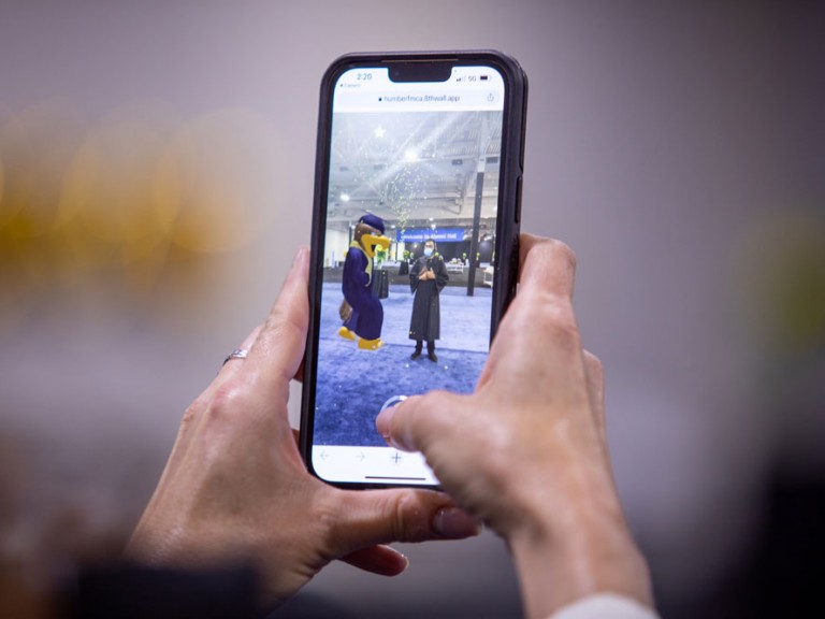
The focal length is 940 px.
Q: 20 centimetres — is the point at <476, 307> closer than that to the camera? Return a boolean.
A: false
